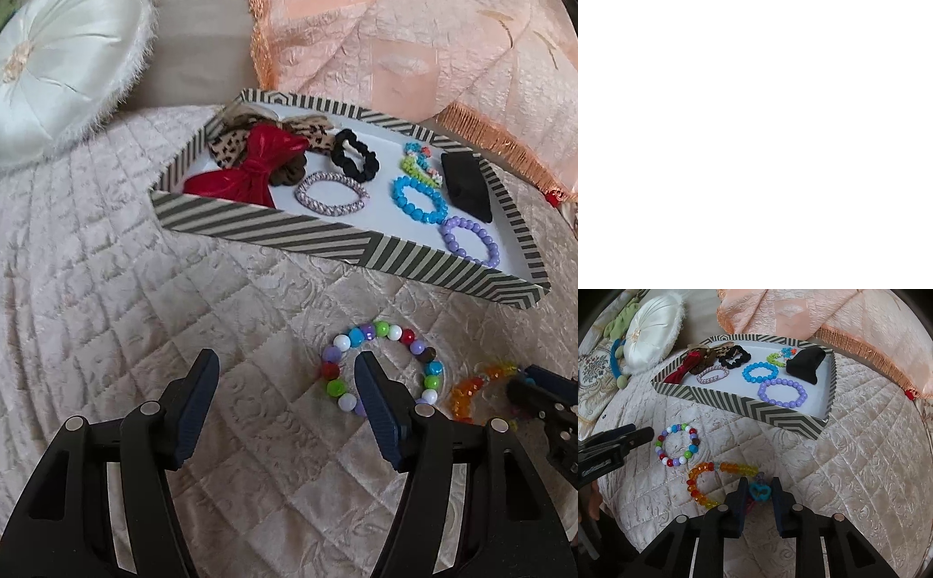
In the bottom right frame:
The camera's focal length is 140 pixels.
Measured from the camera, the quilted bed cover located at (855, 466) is 12.7 cm away.
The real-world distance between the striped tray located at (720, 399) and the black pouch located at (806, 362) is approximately 14.9 cm.
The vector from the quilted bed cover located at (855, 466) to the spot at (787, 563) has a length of 12.5 cm.
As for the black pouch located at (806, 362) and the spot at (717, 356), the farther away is the spot at (717, 356).
